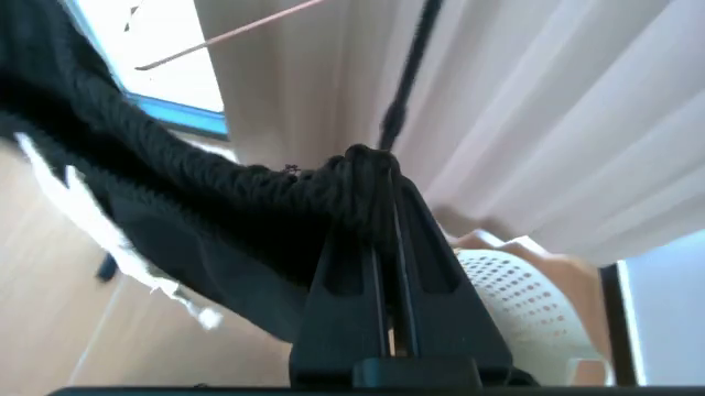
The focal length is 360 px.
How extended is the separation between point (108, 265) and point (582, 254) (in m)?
1.660

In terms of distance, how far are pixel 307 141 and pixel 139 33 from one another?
0.675 m

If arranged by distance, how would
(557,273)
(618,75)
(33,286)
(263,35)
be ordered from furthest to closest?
(557,273) > (33,286) > (263,35) > (618,75)

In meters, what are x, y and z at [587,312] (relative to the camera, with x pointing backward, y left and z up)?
(-1.328, -0.874, -0.431)

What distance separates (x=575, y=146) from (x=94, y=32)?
4.893 ft

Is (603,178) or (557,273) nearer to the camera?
(603,178)

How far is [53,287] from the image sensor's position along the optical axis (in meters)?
1.114

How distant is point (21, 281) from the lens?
1.110 meters

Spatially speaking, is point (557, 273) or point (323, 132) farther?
point (557, 273)

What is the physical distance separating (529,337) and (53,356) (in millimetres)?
1419

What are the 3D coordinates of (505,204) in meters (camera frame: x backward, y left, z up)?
(-1.129, -0.479, -0.021)

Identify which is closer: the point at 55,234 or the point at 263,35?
the point at 263,35

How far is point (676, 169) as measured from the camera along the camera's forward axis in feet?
2.791

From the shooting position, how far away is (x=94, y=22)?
1.149 meters

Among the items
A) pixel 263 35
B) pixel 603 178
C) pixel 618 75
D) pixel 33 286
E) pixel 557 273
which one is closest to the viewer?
pixel 618 75

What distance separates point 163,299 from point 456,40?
1125mm

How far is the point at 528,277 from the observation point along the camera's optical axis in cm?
104.7

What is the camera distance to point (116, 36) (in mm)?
1185

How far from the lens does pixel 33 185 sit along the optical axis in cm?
126.0

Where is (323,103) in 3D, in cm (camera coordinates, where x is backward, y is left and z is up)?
(-93.3, 7.6, 24.3)

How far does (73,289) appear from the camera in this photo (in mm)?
1119

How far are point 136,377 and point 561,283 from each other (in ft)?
4.873

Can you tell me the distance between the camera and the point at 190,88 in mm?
1338
